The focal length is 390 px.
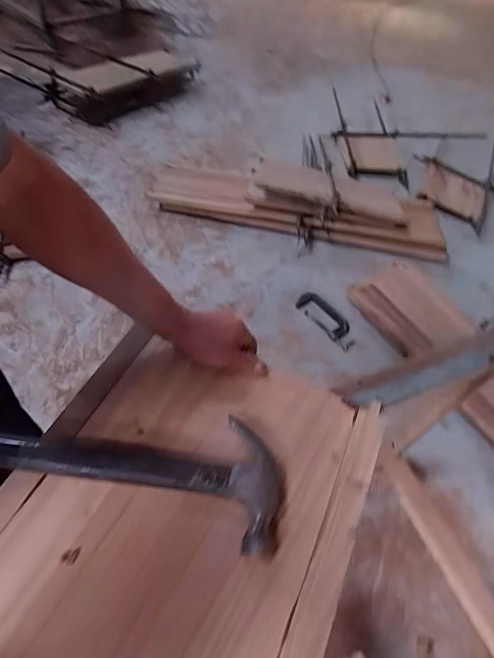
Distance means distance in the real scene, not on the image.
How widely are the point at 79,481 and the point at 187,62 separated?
8.344 ft

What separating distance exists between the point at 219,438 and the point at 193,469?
0.173ft

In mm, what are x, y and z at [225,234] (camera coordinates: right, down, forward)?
(-98, -422, 1732)

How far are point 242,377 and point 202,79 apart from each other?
2513 mm

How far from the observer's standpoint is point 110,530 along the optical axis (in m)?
0.380

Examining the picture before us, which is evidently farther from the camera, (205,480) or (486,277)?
(486,277)

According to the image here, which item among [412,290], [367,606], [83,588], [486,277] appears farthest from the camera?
[486,277]

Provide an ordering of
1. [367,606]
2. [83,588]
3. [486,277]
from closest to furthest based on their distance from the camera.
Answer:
[83,588]
[367,606]
[486,277]

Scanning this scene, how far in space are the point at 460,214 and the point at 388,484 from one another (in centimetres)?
162.2

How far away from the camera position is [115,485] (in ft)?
1.301

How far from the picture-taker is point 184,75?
2.305m

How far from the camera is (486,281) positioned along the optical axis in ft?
6.514

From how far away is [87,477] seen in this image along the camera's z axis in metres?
0.397

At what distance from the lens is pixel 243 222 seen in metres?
1.759

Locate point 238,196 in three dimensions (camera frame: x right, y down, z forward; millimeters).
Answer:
(-37, -574, 1688)

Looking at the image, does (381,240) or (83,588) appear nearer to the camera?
(83,588)

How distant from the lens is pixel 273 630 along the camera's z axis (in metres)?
0.346

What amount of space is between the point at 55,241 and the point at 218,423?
0.844ft

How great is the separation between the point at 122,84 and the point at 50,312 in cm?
169.3

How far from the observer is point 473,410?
4.144 feet

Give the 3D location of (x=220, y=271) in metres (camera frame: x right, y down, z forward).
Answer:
(-0.113, -0.241, 1.630)

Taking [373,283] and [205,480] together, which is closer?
[205,480]

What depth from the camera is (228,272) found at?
5.318ft
